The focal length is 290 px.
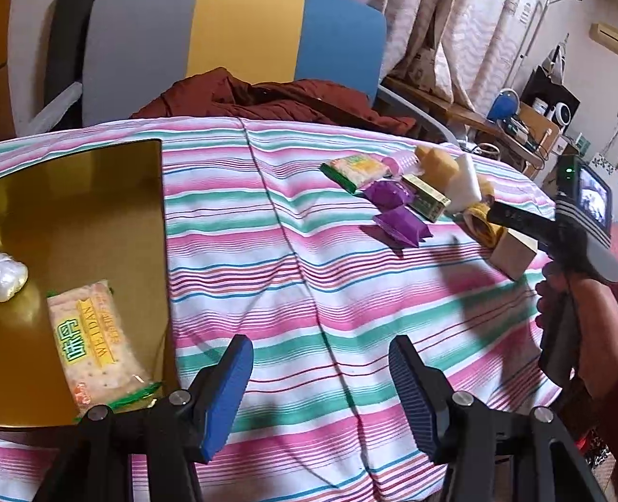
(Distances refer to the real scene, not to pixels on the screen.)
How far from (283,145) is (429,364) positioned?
355 mm

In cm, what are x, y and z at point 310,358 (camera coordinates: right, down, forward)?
(0.0, 7.2, 18.7)

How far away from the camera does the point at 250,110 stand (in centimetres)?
55.9

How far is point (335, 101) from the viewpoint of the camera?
0.634 metres

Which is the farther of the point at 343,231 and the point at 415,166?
the point at 415,166

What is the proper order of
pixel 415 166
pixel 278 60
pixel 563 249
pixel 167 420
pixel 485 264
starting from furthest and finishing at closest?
pixel 278 60
pixel 415 166
pixel 485 264
pixel 563 249
pixel 167 420

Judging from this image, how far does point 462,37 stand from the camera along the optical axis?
3.455 feet

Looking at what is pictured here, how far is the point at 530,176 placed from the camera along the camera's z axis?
1.814 m

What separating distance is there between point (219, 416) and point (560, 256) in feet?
0.875

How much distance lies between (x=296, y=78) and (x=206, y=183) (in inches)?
32.64

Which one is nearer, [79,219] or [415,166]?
[79,219]

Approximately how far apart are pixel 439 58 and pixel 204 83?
112.8cm

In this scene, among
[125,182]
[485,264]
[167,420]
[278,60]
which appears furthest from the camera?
[278,60]

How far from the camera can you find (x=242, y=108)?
1.836 ft

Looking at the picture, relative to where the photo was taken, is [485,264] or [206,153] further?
[206,153]

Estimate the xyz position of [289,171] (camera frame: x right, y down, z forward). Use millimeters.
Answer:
(-26, -104, 374)

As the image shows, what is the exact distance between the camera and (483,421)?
0.058m

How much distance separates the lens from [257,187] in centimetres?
31.9

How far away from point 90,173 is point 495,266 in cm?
50.5

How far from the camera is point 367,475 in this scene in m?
0.138

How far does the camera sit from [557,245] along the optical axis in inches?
7.34

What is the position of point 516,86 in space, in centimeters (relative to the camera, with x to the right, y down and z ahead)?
(164.6, -135.1, 164.1)

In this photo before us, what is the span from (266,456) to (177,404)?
0.342ft
